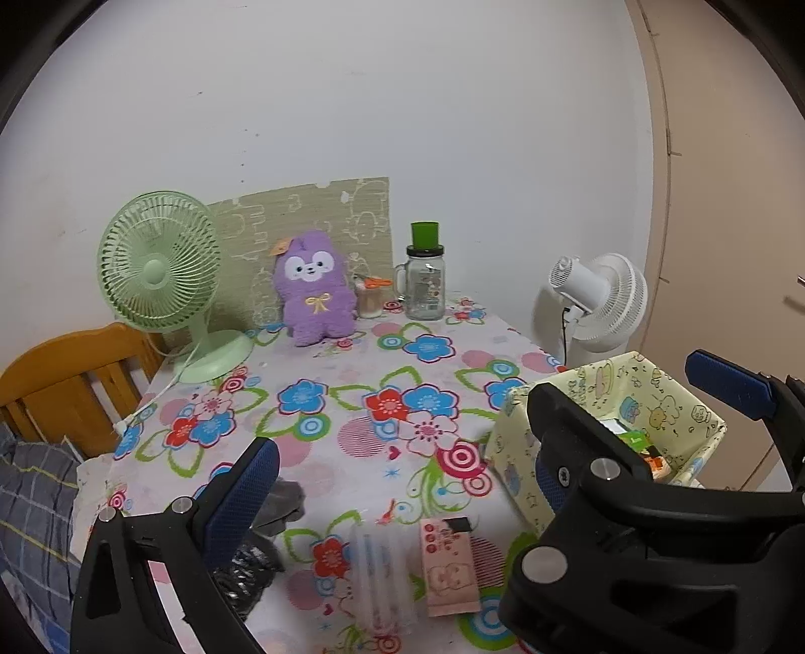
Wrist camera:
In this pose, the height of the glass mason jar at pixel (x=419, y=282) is 12.8 centimeters.
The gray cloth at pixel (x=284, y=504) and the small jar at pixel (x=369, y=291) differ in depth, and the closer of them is the gray cloth.
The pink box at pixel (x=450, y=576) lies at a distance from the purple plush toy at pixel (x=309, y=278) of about 49.5 centimeters.
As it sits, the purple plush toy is 16.4 centimeters tall.
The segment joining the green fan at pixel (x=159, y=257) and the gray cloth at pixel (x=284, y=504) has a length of 35.2 centimeters.
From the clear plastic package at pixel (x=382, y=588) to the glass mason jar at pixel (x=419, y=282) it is 49.5 centimeters.
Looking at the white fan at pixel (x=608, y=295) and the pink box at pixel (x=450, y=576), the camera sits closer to the pink box.
